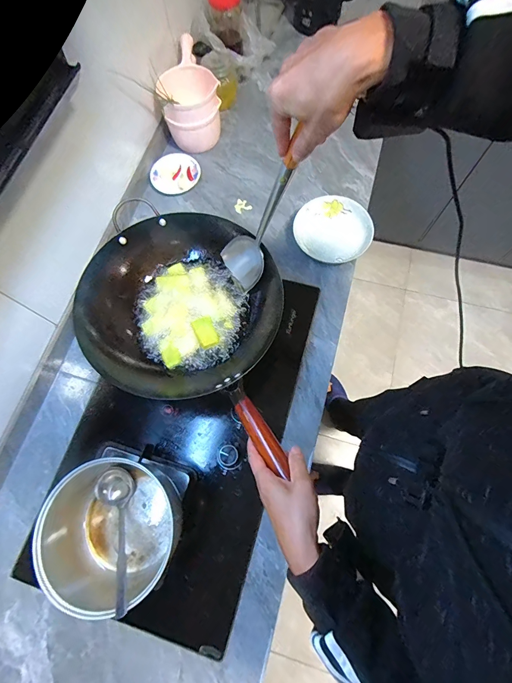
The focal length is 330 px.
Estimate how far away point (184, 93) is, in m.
0.79
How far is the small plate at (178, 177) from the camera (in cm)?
87.4
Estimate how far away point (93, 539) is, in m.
0.46
